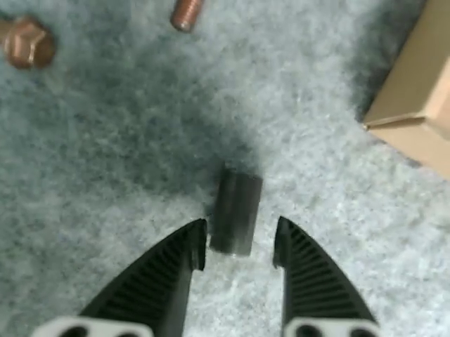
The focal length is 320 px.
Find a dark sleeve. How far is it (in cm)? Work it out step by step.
Position in the image: (236, 209)
Edges: (227, 253), (241, 173)
Span in the image = sqrt((241 - 227)^2 + (253 - 173)^2) = 81 px
Real span ≈ 3.3 cm
Distance from the camera = focal length * real span / span in the image = 320 * 3.3 / 81 = 13.0 cm
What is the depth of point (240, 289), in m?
0.146
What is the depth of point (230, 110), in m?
0.141
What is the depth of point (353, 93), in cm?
14.7
